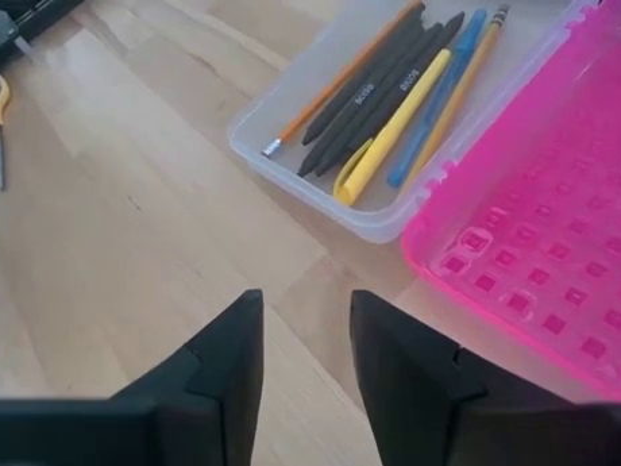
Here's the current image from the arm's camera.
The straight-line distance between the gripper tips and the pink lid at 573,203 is 18.9 centimetres.
